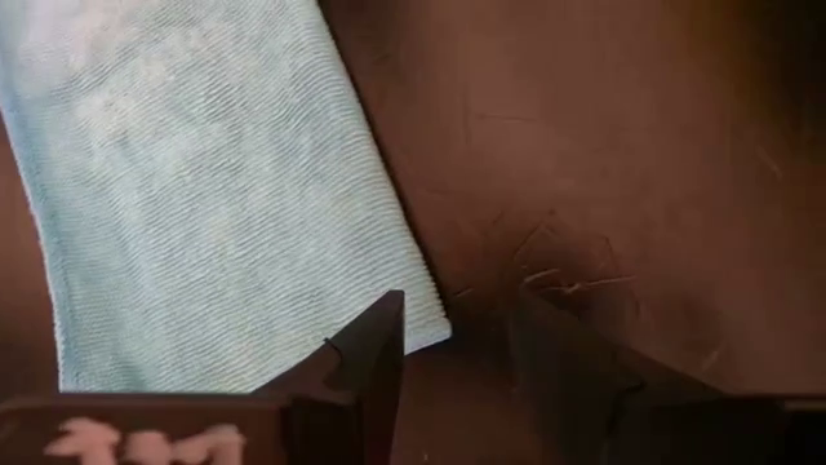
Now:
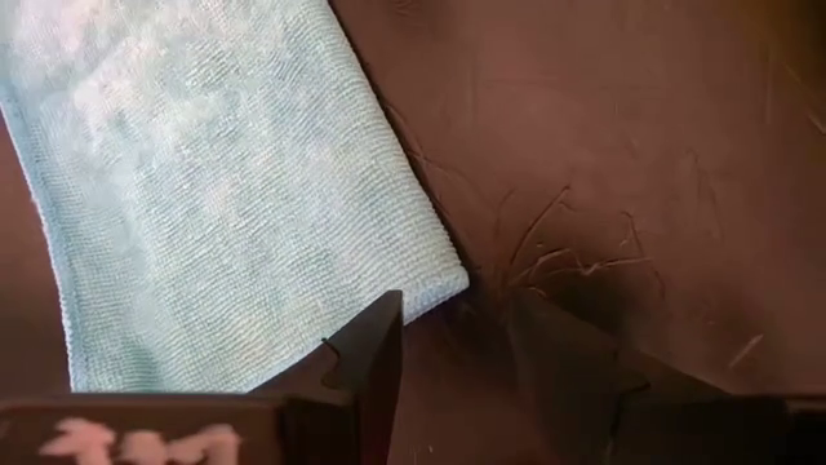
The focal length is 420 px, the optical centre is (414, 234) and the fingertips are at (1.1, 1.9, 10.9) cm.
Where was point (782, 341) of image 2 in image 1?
[747, 347]
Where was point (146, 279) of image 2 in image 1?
[140, 297]
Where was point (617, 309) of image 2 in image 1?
[597, 324]
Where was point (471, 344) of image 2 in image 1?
[462, 359]
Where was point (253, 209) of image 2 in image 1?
[251, 241]
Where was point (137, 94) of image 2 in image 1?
[143, 116]
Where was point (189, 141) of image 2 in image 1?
[191, 168]
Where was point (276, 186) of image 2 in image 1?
[274, 221]
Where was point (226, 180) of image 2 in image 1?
[226, 209]
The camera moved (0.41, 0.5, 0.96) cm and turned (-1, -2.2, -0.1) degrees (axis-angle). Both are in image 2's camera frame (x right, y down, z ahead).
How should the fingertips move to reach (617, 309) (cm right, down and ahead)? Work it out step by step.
In image 1: (597, 324)
Lens distortion: small, but the point shifts too little to triangulate reliably
Depth ~ 11.8 cm
Right of the camera = (x - centre x) * depth / focal length = (617 - 414) * 11.8 / 420 = 5.7 cm
Down from the camera = (y - centre y) * depth / focal length = (309 - 234) * 11.8 / 420 = 2.1 cm
Offset = (right, down, depth) - fingertips = (5.7, 2.1, 11.8) - (1.1, 1.9, 10.9) = (4.6, 0.2, 0.9) cm
Would the fingertips close on that exact spot? maybe
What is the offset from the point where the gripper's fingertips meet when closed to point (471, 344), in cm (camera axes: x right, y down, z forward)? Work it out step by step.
In image 1: (462, 359)
Lens distortion: small
Without the rotation = (462, 359) rotated by (1, 2.2, 0.1) degrees = (478, 352)
Disparity in y = 352 - 344 = 8 px, too small to triangulate
Depth ~ 13.0 cm
Right of the camera = (x - centre x) * depth / focal length = (471 - 414) * 13.0 / 420 = 1.8 cm
Down from the camera = (y - centre y) * depth / focal length = (344 - 234) * 13.0 / 420 = 3.4 cm
Offset = (right, down, depth) - fingertips = (1.8, 3.4, 13.0) - (1.1, 1.9, 10.9) = (0.7, 1.5, 2.1) cm
Would the fingertips close on that exact spot? no
